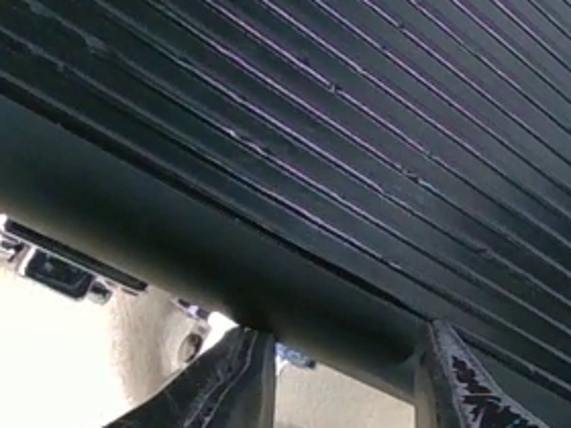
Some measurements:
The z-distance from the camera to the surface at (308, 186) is 5.5 inches.
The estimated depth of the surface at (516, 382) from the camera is 6.5 inches.
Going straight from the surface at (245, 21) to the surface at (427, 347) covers 2.2 inches.
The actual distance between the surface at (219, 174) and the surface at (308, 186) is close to 0.6 inches.
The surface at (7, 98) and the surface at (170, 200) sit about 1.0 inches from each other.
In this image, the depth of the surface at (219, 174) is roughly 5.2 inches.
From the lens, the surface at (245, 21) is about 5.1 inches away.
